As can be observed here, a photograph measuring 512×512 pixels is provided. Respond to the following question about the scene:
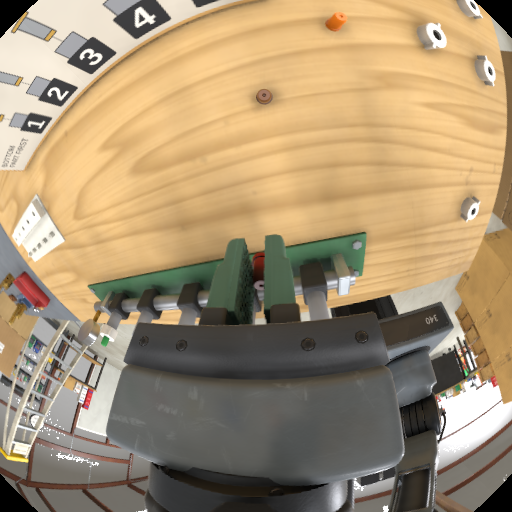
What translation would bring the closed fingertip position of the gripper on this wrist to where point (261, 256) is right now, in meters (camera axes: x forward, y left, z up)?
(0.008, -0.001, 0.002)

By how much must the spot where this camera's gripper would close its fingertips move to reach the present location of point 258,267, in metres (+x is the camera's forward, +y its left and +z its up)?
(0.001, 0.001, -0.005)

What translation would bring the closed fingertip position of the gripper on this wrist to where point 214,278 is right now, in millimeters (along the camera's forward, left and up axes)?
(-35, 23, -9)

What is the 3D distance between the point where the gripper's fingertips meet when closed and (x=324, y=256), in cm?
15.0

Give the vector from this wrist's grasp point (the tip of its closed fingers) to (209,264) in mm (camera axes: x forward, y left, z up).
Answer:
(141, 66, -9)

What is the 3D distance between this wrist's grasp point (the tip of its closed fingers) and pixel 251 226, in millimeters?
112

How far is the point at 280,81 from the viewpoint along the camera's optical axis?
0.434 feet

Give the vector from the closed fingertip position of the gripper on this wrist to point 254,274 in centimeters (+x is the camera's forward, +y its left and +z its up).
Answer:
(-0.1, 0.3, -1.0)

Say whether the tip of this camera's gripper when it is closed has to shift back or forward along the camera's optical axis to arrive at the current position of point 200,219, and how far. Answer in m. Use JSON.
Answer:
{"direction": "forward", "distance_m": 0.102}

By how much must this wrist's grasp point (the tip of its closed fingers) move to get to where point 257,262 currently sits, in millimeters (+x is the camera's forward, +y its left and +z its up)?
(6, 1, -2)

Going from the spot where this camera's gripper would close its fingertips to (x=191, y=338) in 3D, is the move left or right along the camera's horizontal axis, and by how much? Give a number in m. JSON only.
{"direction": "left", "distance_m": 0.025}

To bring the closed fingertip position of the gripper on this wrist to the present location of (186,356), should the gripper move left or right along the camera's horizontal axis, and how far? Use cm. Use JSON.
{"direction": "left", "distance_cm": 2.6}

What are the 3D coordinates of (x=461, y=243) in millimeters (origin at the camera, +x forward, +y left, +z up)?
(226, -365, 22)

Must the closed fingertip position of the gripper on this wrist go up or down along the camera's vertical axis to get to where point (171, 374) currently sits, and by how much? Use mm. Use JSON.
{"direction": "down", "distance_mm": 37}

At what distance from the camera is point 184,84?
0.133m

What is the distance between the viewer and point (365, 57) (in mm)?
102

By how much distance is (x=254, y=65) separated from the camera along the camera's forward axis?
12.3 cm

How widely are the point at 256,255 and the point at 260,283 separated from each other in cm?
2.3
